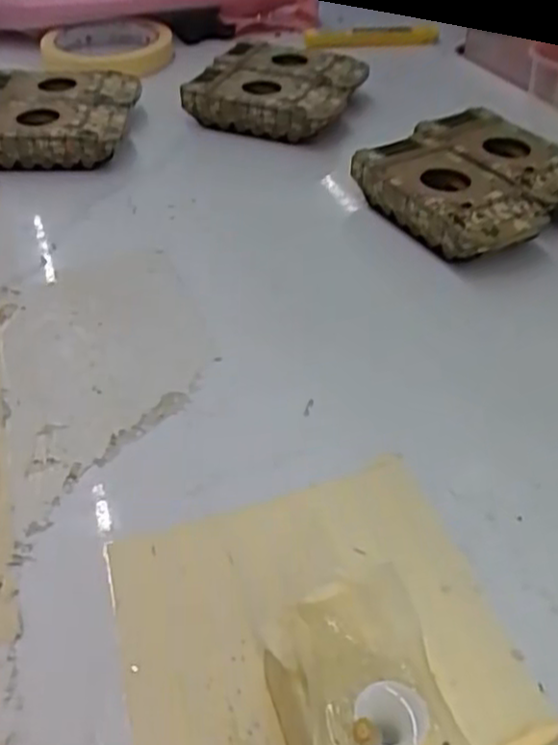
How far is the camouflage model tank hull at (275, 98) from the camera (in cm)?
47.4
